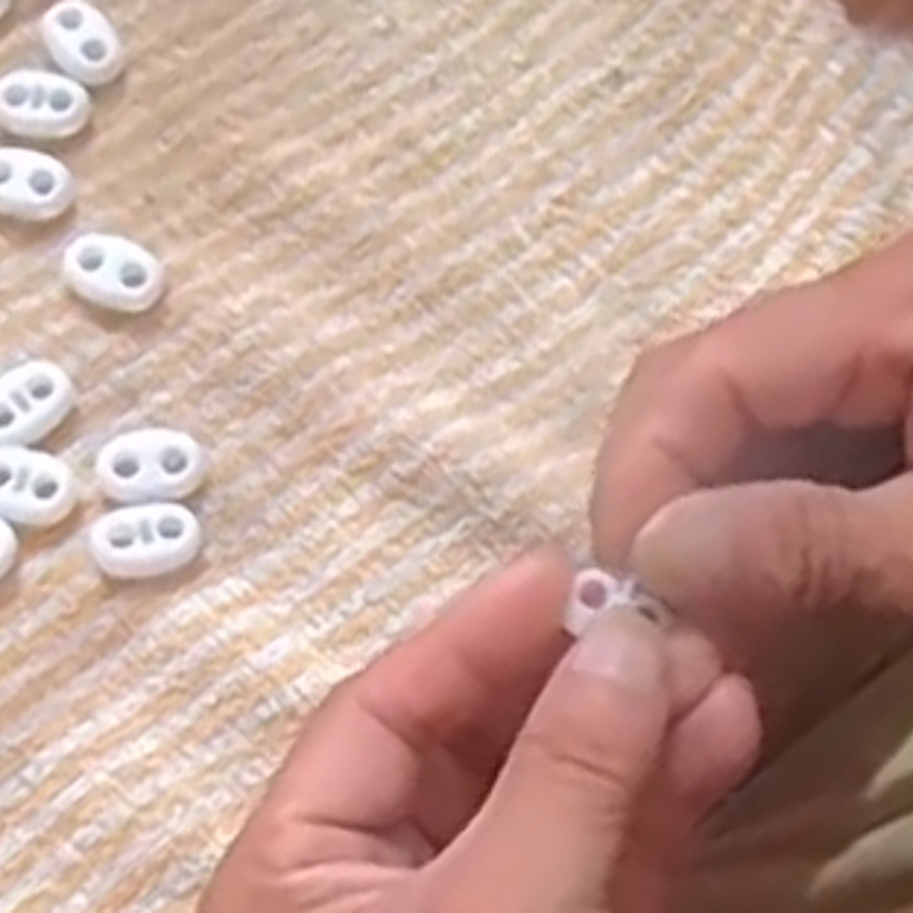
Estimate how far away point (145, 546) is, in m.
0.336
